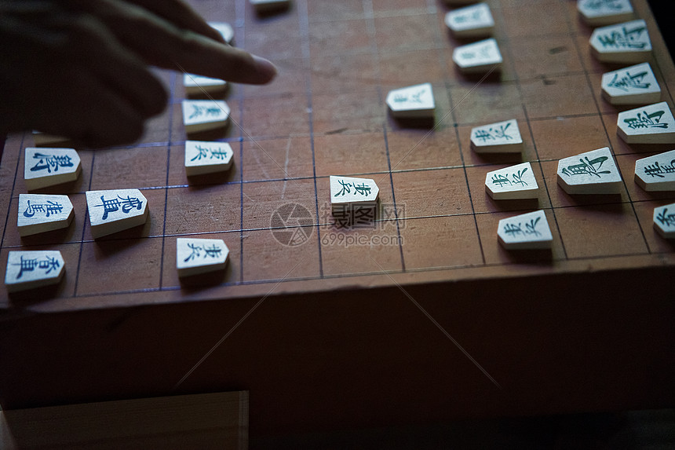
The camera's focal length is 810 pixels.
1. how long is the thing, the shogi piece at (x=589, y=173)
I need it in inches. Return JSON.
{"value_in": 1.1}
